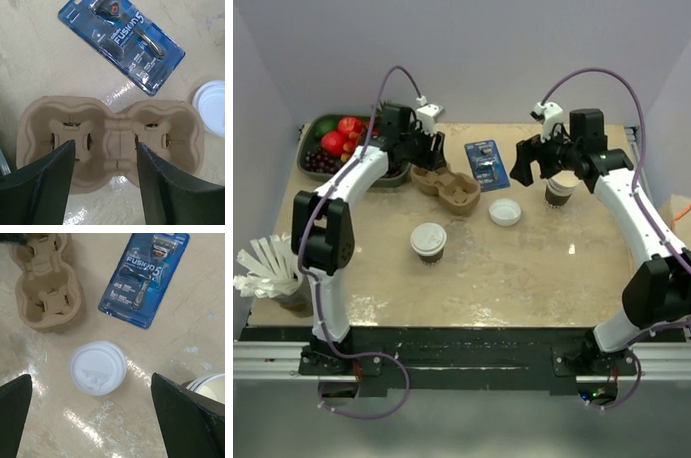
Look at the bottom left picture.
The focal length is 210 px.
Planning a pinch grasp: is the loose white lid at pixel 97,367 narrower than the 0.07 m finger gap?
No

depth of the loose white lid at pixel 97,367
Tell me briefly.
Its depth is about 0.358 m.

